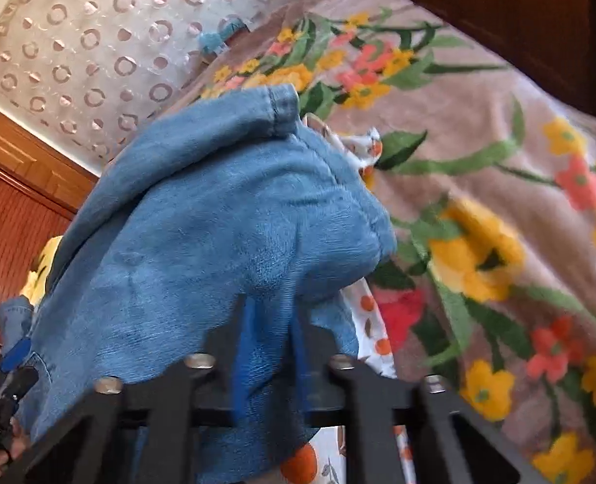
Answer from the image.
From where this photo was taken, how far away is pixel <315, 23>?
A: 79.6 cm B: 16.5 cm C: 36.2 cm D: 7.5 cm
A
Which is at less depth: pixel <208, 83> or pixel <191, 370>?
A: pixel <208, 83> B: pixel <191, 370>
B
How much distance separates the camera from pixel <222, 383>?
A: 7.4 cm B: 11.0 cm
A
Which is farther away in this picture, pixel <181, 104> or pixel <390, 214>?
A: pixel <181, 104> B: pixel <390, 214>
A
